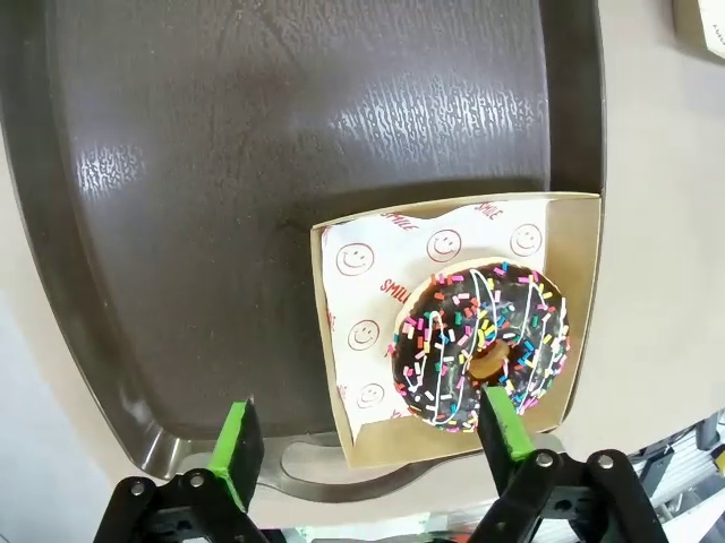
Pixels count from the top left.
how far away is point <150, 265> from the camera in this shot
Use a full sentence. The distance between the lens and point <150, 265> is 0.197 metres.
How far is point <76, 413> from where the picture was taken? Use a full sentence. The picture puts point <76, 413> at a depth of 0.240 metres.
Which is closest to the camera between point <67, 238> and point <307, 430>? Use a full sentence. Looking at point <67, 238> and point <307, 430>, what sits nearer the lens is point <67, 238>.
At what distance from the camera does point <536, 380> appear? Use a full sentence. From the viewpoint of this photo, point <536, 380> is 0.193 metres away.
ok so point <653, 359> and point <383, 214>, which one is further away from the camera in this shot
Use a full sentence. Of point <653, 359> and point <383, 214>, the more distant from the viewpoint is point <653, 359>.
